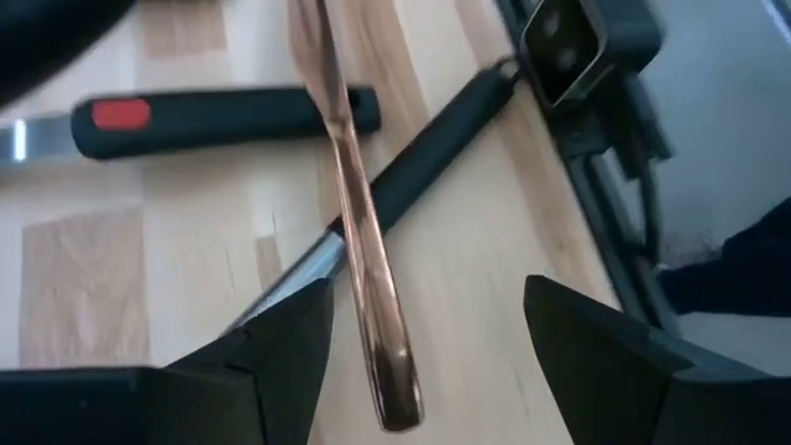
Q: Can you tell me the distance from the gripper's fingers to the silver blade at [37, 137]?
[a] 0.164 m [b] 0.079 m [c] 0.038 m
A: a
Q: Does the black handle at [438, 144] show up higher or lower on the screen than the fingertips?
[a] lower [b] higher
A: b
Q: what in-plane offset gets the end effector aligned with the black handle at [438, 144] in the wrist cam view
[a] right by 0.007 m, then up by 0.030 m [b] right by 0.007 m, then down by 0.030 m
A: a
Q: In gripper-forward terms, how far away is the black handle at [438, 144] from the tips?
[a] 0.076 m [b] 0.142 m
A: a
